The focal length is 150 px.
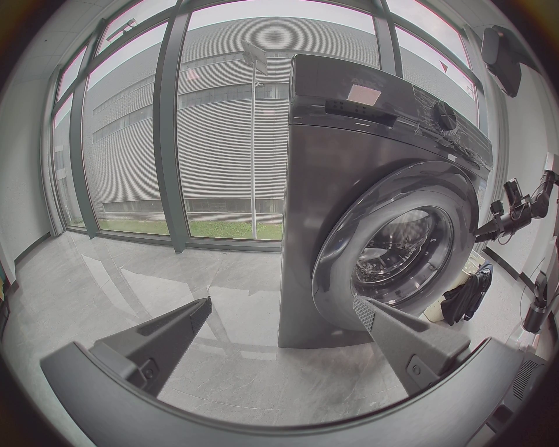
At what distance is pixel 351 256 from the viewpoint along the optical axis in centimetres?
26.1

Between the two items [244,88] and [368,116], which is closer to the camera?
[368,116]

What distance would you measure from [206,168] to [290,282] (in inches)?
37.07

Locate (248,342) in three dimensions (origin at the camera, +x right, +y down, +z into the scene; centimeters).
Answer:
(-12.4, 48.7, 51.0)

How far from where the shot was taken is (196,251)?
3.509ft

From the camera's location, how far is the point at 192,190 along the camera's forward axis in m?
0.994

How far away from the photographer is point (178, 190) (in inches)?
38.10

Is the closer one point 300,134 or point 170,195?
point 300,134

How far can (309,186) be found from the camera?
9.29 inches

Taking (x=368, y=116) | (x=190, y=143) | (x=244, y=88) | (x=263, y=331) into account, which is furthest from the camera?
(x=190, y=143)

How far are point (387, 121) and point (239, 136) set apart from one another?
0.874m

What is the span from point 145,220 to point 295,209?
1.484 metres

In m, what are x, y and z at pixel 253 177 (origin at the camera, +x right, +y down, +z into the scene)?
(-0.162, -0.297, 0.952)

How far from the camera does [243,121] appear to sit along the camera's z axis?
80.8 cm

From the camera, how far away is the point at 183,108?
2.481 feet

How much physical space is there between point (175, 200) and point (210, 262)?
510 mm

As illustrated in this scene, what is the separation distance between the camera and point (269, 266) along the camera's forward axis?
959 millimetres

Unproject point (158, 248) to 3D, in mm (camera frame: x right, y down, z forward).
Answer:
(-1012, 219, 1057)

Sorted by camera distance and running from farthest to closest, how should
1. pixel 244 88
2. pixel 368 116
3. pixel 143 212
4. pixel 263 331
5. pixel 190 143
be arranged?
pixel 143 212
pixel 190 143
pixel 244 88
pixel 263 331
pixel 368 116

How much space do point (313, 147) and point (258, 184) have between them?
0.798 meters

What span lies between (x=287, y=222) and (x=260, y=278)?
694 millimetres

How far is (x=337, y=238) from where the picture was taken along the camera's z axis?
9.28 inches
